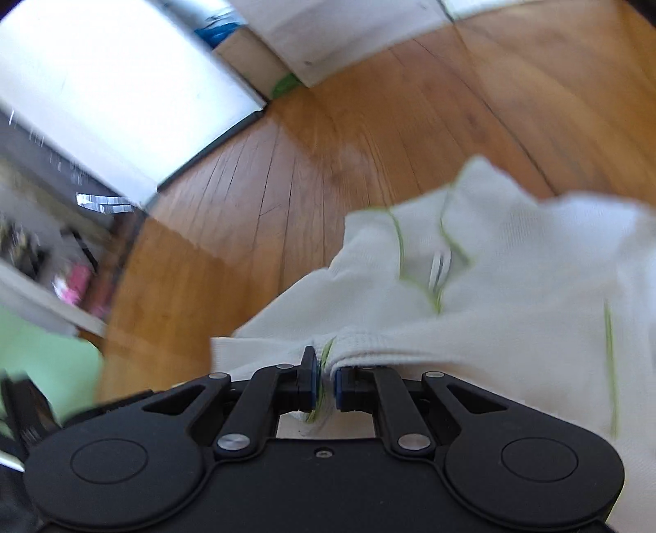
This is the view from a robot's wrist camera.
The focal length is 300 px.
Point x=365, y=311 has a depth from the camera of 27 cm.
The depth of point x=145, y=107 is 82 cm.
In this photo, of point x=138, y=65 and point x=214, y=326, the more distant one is point x=138, y=65.
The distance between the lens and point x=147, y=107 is 82 cm.
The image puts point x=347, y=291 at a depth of 28 cm.
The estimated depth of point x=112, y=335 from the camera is 80 cm.
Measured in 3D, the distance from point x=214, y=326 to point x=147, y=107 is 90 cm.
